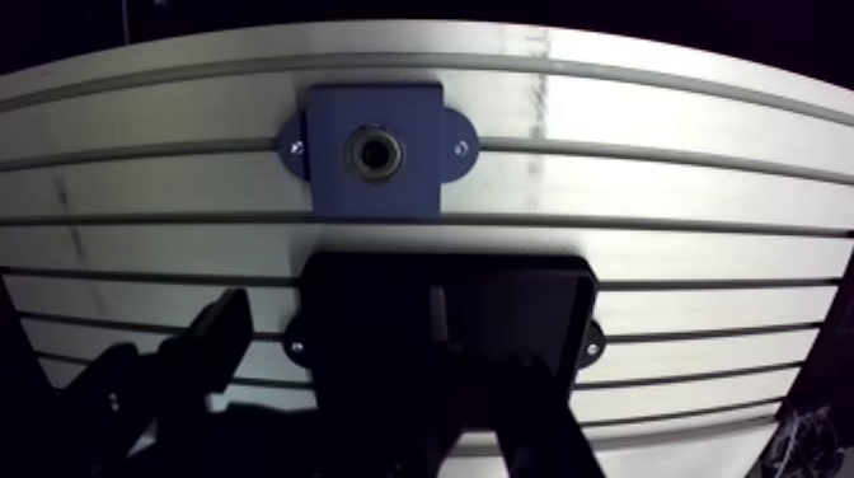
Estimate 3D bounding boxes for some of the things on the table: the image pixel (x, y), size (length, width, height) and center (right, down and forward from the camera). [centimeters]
blue mounting block: [384, 150], [11.5, 7.5, 2.7], [-2.9, -5.3, 27.6] cm

